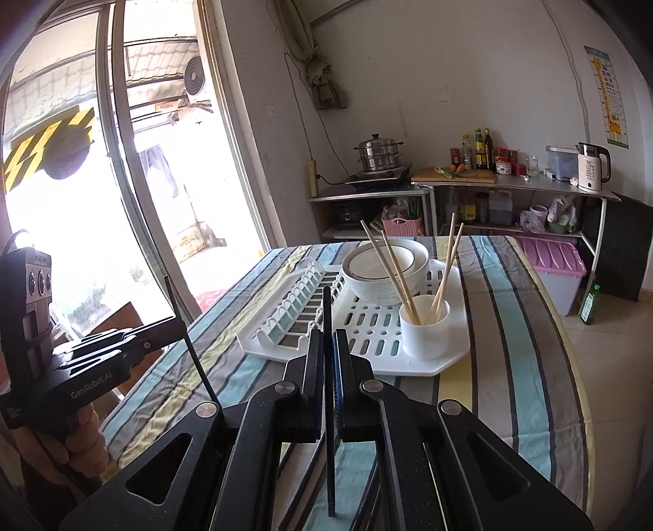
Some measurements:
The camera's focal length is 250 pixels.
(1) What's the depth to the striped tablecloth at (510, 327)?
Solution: 12.0 in.
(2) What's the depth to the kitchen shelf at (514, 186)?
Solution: 33.7 in.
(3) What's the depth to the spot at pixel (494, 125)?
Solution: 41.5 in.
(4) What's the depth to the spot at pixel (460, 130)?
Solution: 47.1 in.
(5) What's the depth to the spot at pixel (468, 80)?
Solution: 38.8 in.
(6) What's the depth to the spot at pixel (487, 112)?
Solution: 40.8 in.
